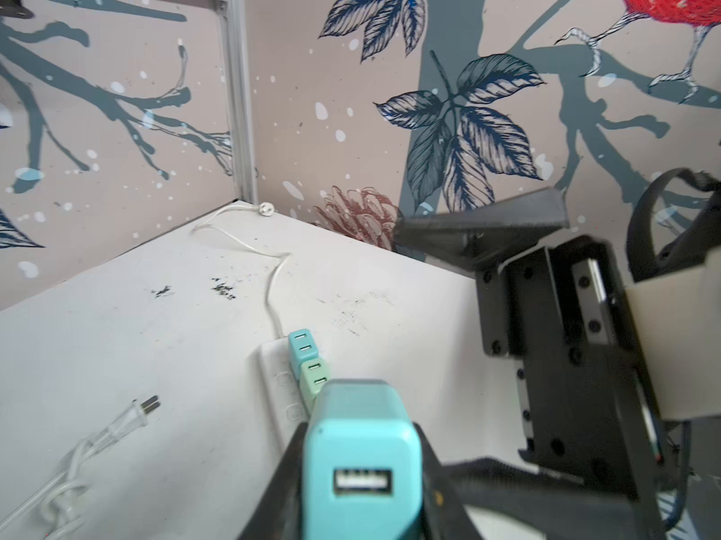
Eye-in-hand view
Comparing the spot at (508,299) with the spot at (432,121), the nearer to the camera is the spot at (508,299).
From the lens, the spot at (502,95) is about 50.3 centimetres away.
In the real scene, the spot at (432,121) and the spot at (128,108) are separated by 54.3 centimetres, point to point.
